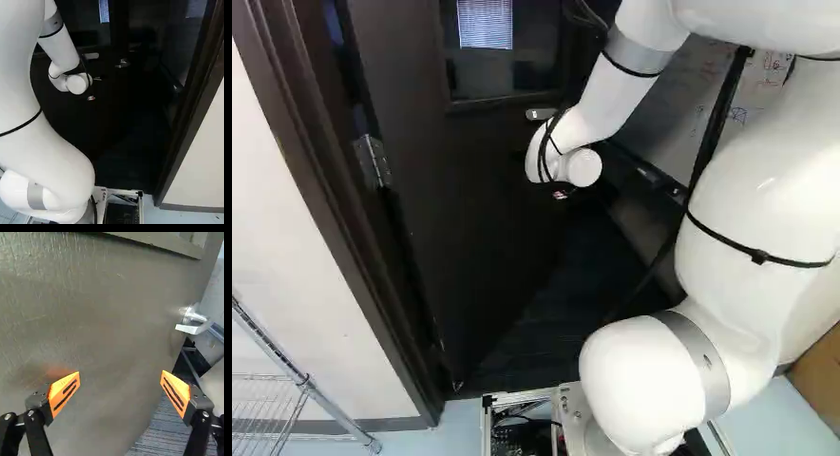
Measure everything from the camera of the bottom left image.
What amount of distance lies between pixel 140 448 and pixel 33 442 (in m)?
1.07

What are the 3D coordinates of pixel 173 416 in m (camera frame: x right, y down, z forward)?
(0.580, 0.684, 0.998)

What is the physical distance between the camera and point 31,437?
0.276 feet

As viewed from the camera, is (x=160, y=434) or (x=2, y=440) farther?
(x=160, y=434)

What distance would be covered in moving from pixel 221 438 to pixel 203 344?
2.00 meters

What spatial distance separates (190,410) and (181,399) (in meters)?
0.01

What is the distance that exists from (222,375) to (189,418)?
4.655ft

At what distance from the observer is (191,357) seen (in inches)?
66.91

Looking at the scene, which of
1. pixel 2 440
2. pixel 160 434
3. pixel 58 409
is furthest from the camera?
pixel 160 434

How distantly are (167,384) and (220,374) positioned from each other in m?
1.41

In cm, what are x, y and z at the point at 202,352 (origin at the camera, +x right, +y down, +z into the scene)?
(137.7, 12.5, 162.9)

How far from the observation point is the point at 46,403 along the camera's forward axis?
11.2cm

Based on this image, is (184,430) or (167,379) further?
(184,430)

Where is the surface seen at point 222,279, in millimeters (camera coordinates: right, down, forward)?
(1041, -607, 1005)

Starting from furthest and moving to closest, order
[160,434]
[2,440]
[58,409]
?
[160,434] > [58,409] > [2,440]

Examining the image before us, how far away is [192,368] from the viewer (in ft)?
4.54

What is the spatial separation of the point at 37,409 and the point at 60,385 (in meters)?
0.04

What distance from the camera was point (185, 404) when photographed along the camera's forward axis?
0.369ft

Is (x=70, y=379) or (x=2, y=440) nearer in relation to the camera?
(x=2, y=440)

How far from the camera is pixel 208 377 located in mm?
1211

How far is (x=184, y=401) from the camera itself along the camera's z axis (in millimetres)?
115

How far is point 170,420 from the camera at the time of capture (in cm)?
96.8

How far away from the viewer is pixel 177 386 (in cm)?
13.4
